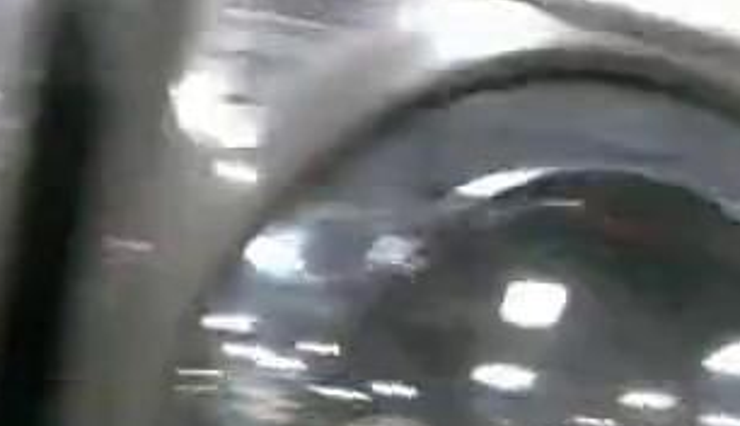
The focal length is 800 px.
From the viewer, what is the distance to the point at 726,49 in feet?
1.793

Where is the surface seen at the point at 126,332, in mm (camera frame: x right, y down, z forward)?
(-151, 75, 495)

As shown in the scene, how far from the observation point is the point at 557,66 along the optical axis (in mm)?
534

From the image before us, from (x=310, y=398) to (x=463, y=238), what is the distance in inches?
5.68

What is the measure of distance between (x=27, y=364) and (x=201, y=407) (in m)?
0.115

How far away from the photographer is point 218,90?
0.510m

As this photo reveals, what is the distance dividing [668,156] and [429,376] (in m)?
0.219

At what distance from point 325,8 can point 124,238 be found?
191 mm

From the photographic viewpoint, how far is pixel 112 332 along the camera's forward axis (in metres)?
0.496

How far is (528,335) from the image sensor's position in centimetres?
54.5

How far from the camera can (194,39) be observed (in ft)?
1.695

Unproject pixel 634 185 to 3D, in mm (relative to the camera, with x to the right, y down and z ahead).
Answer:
(179, -18, 543)

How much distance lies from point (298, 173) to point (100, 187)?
0.412 feet

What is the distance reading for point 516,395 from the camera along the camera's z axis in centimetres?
54.4

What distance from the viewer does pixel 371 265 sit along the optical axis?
518mm

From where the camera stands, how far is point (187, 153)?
0.507 metres

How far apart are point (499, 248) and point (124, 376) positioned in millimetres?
255

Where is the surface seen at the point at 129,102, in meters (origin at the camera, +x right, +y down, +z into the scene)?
(-0.152, -0.068, 0.517)
